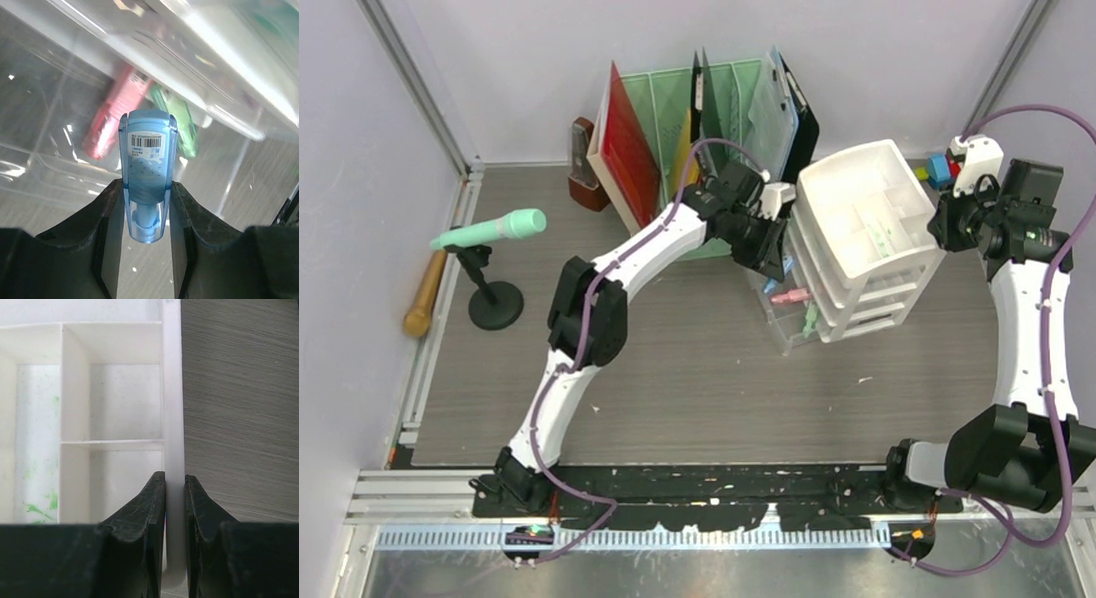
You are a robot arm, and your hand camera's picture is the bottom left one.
Does the hand's line of travel pass the divided top tray at (14, 424) at a distance of 4 cm or less? True or false?
false
How far should I advance the hand so its fingertips are level with the divided top tray at (14, 424)? In centimeters, please. Leave out the unit.
4.5
